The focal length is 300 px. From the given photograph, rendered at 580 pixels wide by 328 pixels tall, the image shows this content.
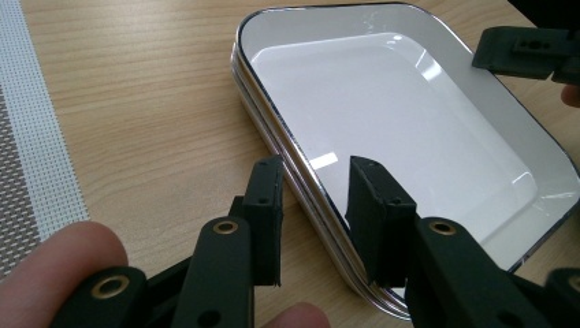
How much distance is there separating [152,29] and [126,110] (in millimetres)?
56

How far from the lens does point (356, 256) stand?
0.091 meters

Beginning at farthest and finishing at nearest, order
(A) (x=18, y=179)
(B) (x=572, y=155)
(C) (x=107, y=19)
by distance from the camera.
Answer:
(B) (x=572, y=155)
(C) (x=107, y=19)
(A) (x=18, y=179)

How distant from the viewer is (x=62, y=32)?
0.462 feet

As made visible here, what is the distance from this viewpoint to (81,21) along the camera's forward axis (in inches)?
5.79

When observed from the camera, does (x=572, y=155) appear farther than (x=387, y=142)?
Yes

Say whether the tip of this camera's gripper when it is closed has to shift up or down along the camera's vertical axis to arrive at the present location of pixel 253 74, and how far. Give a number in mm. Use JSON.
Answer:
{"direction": "up", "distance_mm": 42}

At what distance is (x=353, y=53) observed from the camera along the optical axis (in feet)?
0.634

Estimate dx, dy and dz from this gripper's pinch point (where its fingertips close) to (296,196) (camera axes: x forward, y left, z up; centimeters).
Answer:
(0.8, 0.7, -0.6)

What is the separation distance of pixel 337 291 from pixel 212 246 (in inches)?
3.04

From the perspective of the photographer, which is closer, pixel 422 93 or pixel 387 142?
pixel 387 142

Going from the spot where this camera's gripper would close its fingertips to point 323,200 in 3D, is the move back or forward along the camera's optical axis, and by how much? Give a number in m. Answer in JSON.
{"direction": "back", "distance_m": 0.017}

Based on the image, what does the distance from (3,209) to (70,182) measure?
0.065 ft

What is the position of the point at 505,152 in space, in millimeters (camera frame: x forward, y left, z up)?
(191, -139, 8)

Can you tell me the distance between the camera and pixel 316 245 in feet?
0.419

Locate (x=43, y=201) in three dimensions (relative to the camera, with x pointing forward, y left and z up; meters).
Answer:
(0.103, 0.087, -0.013)

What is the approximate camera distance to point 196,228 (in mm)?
116

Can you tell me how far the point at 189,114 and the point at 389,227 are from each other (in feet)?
0.348

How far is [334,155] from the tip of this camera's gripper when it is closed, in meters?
0.040

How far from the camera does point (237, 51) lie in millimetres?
119

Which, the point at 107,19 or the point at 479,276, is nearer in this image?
the point at 479,276

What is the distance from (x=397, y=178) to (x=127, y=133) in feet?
0.433

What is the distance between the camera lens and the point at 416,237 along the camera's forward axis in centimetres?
6.9

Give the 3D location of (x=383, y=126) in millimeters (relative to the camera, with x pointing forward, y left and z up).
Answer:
(173, -54, 22)

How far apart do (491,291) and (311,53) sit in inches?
6.30

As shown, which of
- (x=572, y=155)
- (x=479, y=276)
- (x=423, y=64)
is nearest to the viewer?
(x=479, y=276)

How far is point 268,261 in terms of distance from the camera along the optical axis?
7.4cm
